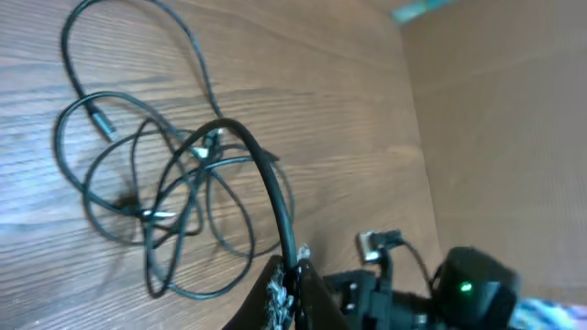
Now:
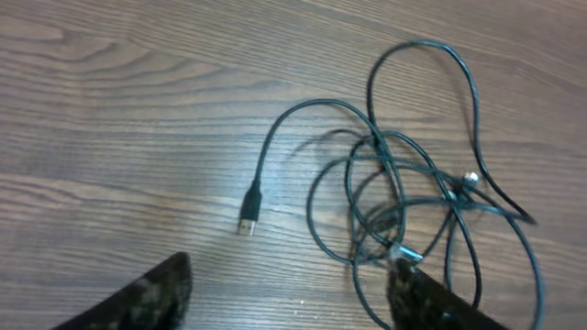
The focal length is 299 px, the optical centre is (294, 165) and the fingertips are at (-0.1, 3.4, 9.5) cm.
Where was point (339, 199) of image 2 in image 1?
[58, 189]
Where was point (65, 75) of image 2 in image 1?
out of view
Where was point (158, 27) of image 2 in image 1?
out of view
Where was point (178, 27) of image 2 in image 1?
out of view
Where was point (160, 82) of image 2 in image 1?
out of view
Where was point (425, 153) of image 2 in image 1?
[159, 115]
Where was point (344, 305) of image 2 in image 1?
[105, 298]
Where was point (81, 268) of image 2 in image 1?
out of view
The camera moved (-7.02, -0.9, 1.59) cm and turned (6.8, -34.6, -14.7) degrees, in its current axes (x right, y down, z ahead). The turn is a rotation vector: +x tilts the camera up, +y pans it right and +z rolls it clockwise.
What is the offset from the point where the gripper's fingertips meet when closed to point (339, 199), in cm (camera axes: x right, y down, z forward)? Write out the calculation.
Same point in image 1: (58, 189)
Lens distortion: small
With the camera's turn undone = (58, 189) rotated by (-6.8, 34.6, 14.7) degrees = (270, 189)
Disparity in x = 270 - 339 = -69 px
Pixels from centre = 270 - 294 = -24 px
Depth = (focal length · move right - pixels from centre · move ahead) / disparity = (299 · (-7.02) - (-24) · 1.59) / (-69) = (-2098.98 - (-38.16)) / (-69) = -2060.82 / (-69) = 29.9 cm
Right of the camera = (x - centre x) · depth / focal length = (339 - 294) · 29.9 / 299 = 4.5 cm
Down from the camera = (y - centre y) · depth / focal length = (199 - 165) · 29.9 / 299 = 3.4 cm
From the fingertips = (right, down, depth) - fingertips = (4.5, 3.4, 29.9) - (-0.1, 3.4, 9.5) = (4.6, 0.0, 20.4) cm
Would the fingertips close on that exact spot? no
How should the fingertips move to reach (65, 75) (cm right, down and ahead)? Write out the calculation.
Same point in image 1: out of view, so can't triangulate
Estimated depth ≈ 24.4 cm
Right of the camera ≈ -19.0 cm
Down from the camera ≈ -7.5 cm
From the fingertips = (right, down, depth) - fingertips = (-19.0, -7.5, 24.4) - (-0.1, 3.4, 9.5) = (-18.9, -10.9, 14.9) cm
Would the fingertips close on that exact spot? no
